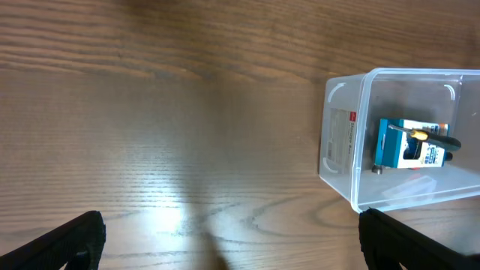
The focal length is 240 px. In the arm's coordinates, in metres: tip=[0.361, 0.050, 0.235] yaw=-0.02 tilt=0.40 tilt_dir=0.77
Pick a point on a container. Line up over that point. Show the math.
Container: at (339, 142)
Spot straight below the gripper: (188, 129)
Offset right in the picture ≈ 0.202 m
Offset up in the picture ≈ -0.018 m
Picture right, in the arm's axes = (cos(yaw), sin(yaw)) = (cos(-0.02), sin(-0.02)) = (1.000, -0.020)
Picture up, in the arm's axes = (-sin(yaw), cos(yaw)) = (0.020, 1.000)
Move = offset right × picture right + offset up × picture up = 0.202 × (1.000, -0.020) + (-0.018) × (0.020, 1.000) = (0.202, -0.022) m
Goal = tip + move = (0.361, 0.050) + (0.202, -0.022) = (0.563, 0.028) m
Distance to move = √(0.202² + (-0.022)²) = 0.203 m
Already lined up (within 0.02 m)? 0.203 ≥ 0.02, so no
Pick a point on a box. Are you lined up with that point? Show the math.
Box: at (406, 146)
Spot straight below the gripper: (188, 129)
Offset right in the picture ≈ 0.326 m
Offset up in the picture ≈ -0.029 m
Picture right, in the arm's axes = (cos(yaw), sin(yaw)) = (cos(-0.02), sin(-0.02)) = (1.000, -0.020)
Picture up, in the arm's axes = (-sin(yaw), cos(yaw)) = (0.020, 1.000)
Move = offset right × picture right + offset up × picture up = 0.326 × (1.000, -0.020) + (-0.029) × (0.020, 1.000) = (0.325, -0.036) m
Goal = tip + move = (0.361, 0.050) + (0.325, -0.036) = (0.686, 0.014) m
Distance to move = √(0.325² + (-0.036)²) = 0.327 m
Lined up (within 0.02 m)? 0.327 ≥ 0.02, so no
